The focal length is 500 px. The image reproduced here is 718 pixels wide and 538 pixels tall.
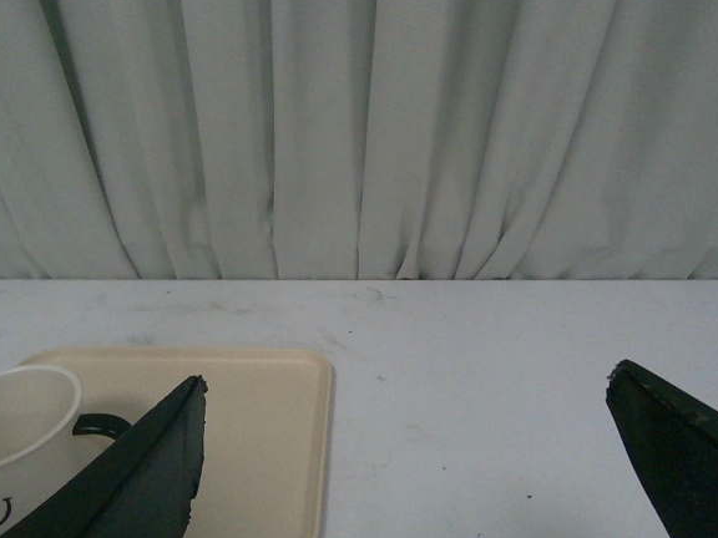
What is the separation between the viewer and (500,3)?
1.471ft

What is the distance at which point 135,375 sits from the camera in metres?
0.48

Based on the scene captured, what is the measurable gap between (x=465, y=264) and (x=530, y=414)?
0.720ft

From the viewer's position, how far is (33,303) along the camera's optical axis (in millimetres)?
589

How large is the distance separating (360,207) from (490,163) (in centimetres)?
14.7

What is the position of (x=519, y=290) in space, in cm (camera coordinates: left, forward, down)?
(-19.8, 61.8, 2.7)

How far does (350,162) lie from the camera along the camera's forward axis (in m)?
0.52

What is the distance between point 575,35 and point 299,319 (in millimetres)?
390

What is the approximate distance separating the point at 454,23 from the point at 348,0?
0.320ft

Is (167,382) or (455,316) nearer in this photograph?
(167,382)

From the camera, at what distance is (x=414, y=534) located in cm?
34.5

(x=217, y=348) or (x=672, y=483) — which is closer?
(x=672, y=483)

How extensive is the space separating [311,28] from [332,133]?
10.2cm

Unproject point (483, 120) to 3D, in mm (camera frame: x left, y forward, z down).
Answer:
(-126, 507, -152)

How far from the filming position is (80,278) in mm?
633

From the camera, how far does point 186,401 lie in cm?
8.9

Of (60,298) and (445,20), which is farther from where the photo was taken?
(60,298)

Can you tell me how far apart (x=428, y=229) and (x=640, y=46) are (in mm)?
269

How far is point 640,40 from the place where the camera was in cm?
46.1

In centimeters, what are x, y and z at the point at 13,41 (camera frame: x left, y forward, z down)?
(32.2, 44.9, -21.2)

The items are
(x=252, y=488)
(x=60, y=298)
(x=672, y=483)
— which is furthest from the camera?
(x=60, y=298)

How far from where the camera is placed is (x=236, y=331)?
1.785 ft

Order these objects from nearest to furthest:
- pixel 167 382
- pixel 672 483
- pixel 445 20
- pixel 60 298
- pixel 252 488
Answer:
pixel 672 483
pixel 252 488
pixel 445 20
pixel 167 382
pixel 60 298
